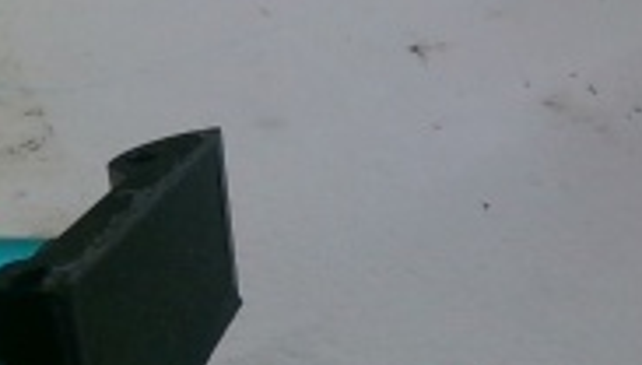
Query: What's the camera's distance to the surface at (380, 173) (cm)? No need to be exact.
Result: 20
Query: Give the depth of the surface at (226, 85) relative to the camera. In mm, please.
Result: 237
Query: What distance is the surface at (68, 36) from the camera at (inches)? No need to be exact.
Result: 10
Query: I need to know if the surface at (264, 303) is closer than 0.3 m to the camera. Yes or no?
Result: yes
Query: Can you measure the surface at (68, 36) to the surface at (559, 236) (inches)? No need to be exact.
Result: 7
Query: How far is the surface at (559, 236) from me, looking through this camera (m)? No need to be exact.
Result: 0.18
